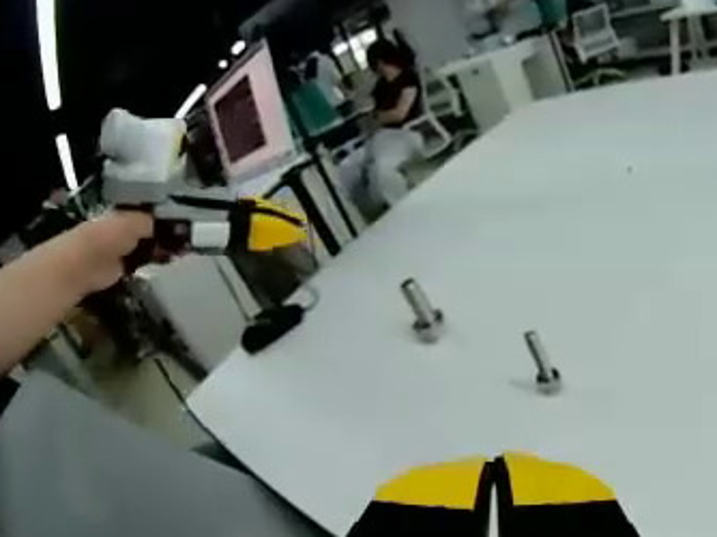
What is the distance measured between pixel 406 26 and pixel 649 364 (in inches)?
249.90

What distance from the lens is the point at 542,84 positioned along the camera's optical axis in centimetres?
368.0

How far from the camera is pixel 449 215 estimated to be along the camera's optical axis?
740 mm

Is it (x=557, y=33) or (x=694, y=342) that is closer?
(x=694, y=342)

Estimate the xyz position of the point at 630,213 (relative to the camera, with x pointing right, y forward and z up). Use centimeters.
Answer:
(32.2, 47.0, 6.6)

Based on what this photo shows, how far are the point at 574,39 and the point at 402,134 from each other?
8.550 ft

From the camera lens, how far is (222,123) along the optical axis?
103.3 cm

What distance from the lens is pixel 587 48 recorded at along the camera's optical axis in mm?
3735

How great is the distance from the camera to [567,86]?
3.639m

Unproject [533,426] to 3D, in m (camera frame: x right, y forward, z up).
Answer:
(0.126, 0.307, -0.121)

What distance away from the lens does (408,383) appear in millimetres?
431

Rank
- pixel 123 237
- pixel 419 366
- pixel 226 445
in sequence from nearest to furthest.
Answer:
1. pixel 123 237
2. pixel 419 366
3. pixel 226 445

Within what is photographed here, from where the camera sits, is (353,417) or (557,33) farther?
(557,33)

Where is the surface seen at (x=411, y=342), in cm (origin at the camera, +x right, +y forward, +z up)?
(5.6, 48.9, -8.1)

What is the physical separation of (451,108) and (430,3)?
8.895ft

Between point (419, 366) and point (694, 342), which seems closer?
point (694, 342)

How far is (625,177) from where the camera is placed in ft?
1.810

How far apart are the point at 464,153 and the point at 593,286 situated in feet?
2.299

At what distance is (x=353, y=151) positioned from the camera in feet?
8.954

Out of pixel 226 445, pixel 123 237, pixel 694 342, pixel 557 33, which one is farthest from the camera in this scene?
pixel 557 33

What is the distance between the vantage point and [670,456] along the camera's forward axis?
21.8 centimetres

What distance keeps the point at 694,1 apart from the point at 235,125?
3.046m

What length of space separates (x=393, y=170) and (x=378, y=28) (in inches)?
159.41
